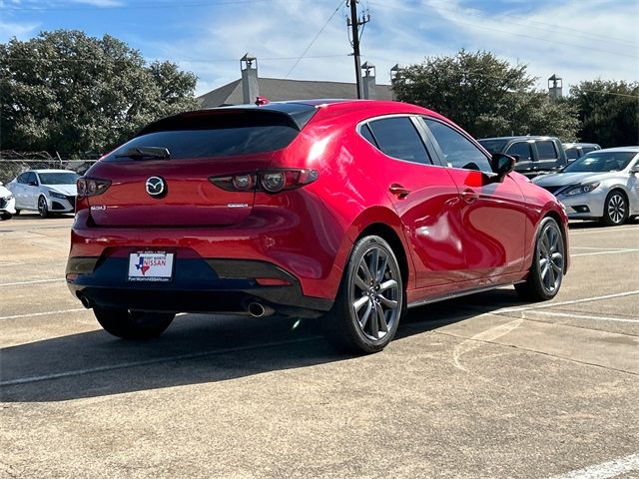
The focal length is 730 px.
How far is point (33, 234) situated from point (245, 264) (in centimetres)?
1245

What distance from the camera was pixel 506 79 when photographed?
51875 mm

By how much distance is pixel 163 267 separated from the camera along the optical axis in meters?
4.20

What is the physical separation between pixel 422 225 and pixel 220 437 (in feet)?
7.56

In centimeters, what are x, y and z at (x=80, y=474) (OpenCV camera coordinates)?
(-90, 88, 275)

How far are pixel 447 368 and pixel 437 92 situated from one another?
1928 inches

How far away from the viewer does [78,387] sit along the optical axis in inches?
156

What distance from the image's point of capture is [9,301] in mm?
6969

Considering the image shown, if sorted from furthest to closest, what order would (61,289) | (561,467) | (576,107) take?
(576,107), (61,289), (561,467)

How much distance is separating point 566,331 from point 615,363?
848mm

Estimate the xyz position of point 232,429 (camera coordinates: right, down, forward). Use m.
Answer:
(-0.38, 0.83, 3.21)

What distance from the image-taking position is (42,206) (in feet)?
73.8

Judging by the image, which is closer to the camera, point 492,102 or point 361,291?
point 361,291

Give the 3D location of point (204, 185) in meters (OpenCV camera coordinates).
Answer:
(-0.65, -0.31, 4.14)

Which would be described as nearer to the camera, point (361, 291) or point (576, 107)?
point (361, 291)

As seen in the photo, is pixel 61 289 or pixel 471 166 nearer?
pixel 471 166

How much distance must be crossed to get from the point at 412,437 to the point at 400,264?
1.85 meters

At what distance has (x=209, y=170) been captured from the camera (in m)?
4.15

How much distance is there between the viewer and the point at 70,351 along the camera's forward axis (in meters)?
4.86

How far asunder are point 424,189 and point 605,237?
319 inches

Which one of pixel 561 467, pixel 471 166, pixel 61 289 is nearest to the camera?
pixel 561 467

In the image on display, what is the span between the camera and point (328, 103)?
4816 millimetres

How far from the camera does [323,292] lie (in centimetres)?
414
